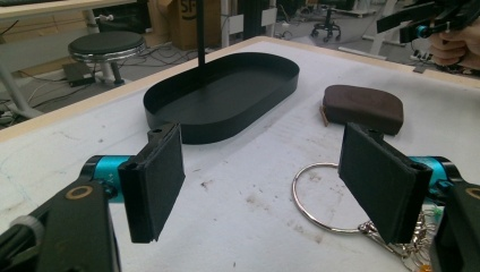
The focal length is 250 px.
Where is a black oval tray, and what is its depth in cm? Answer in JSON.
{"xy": [217, 96], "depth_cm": 40.8}
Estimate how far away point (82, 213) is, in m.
0.06
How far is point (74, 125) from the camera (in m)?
0.33
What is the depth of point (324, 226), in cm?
21.4
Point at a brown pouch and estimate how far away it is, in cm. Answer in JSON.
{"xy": [369, 107], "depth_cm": 33.0}
